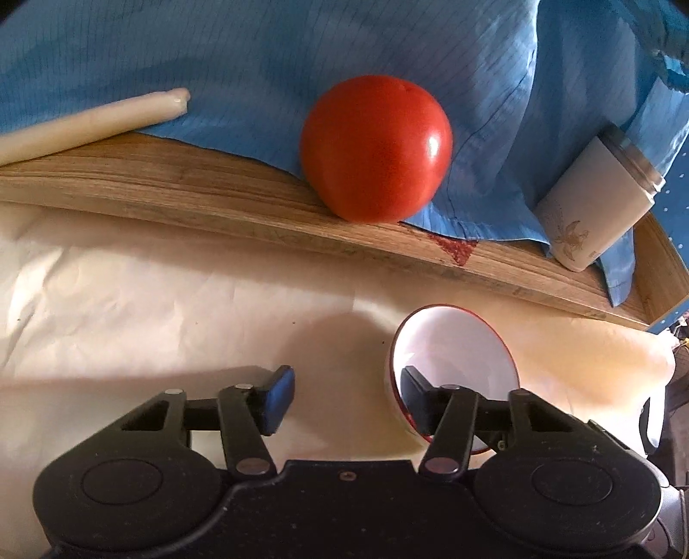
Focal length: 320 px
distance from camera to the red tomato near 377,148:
118 mm
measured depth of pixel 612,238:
177 mm
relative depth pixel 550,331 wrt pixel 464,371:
40 mm
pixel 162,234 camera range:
173 mm
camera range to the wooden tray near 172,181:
133 mm
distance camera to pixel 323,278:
201 mm
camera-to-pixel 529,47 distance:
108 mm
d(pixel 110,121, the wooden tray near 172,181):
61 mm
